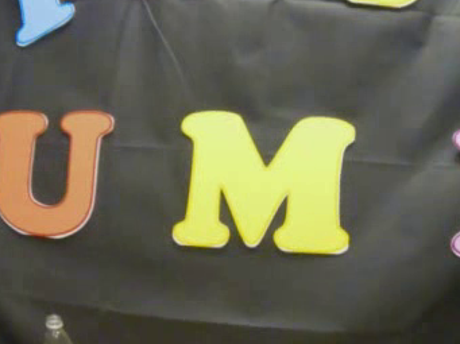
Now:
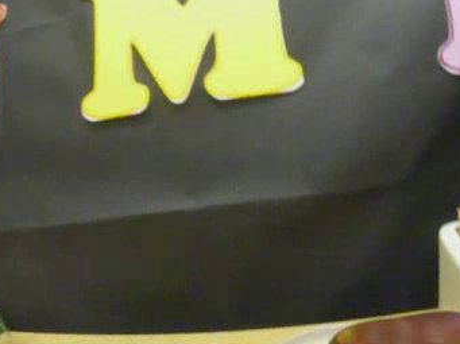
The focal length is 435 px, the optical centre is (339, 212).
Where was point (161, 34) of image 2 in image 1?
[245, 187]
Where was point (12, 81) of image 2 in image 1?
[113, 189]
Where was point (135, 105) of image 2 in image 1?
[216, 241]
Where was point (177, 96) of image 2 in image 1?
[251, 241]
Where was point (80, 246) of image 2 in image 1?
[149, 334]
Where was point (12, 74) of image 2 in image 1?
[113, 183]
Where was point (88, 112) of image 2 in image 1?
[177, 237]
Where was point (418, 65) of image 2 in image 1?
[435, 248]
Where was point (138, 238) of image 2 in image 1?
[199, 338]
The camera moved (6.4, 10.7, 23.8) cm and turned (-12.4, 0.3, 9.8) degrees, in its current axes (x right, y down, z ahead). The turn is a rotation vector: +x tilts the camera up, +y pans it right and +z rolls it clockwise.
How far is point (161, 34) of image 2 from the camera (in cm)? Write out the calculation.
Match in image 1: (245, 187)
Lens distortion: too large to triangulate
Depth by eye ≈ 58.1 cm
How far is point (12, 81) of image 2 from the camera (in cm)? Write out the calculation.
Match in image 1: (113, 189)
Lens distortion: too large to triangulate
Depth by eye ≈ 53.1 cm
